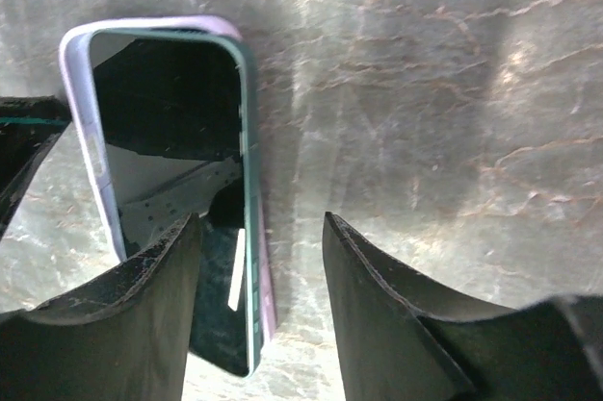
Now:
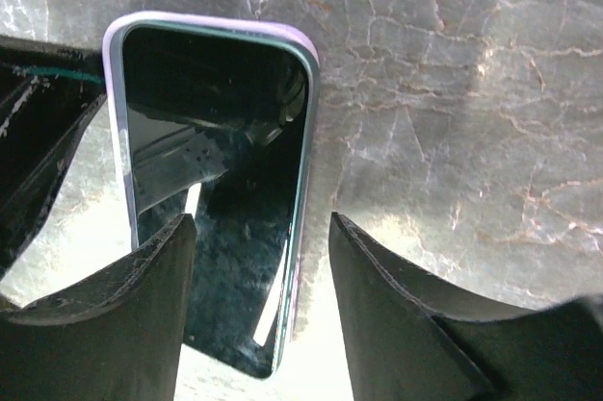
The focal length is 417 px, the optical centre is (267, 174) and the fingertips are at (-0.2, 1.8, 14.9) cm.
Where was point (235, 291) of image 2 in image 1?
[208, 287]
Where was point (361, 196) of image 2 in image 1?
[321, 179]
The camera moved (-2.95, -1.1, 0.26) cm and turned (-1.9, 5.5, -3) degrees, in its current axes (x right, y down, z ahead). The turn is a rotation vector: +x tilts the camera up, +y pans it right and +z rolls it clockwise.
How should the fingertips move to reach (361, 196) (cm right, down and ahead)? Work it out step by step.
Match in image 1: (321, 179)
Lens distortion: small
With the camera's turn undone = (321, 179) rotated by (1.9, -5.5, 3) degrees = (281, 167)
Parallax in x = 281 − 361 = -80 px
Pixels from centre = 281 − 267 = 14 px
Depth = (focal length × move right − pixels from centre × move ahead) ÷ parallax = (417 × (-2.95) − 14 × 0.26) ÷ (-80) = (-1230.15 − 3.64) ÷ (-80) = -1233.79 ÷ (-80) = 15.4 cm
Right of the camera = (x − centre x) × depth ÷ focal length = (361 − 267) × 15.4 ÷ 417 = 3.5 cm
Down from the camera = (y − centre y) × depth ÷ focal length = (196 − 174) × 15.4 ÷ 417 = 0.8 cm
Offset = (right, down, depth) − fingertips = (3.5, 0.8, 15.4) − (-0.2, 1.8, 14.9) = (3.7, -1.0, 0.5) cm
Between the fingers? maybe
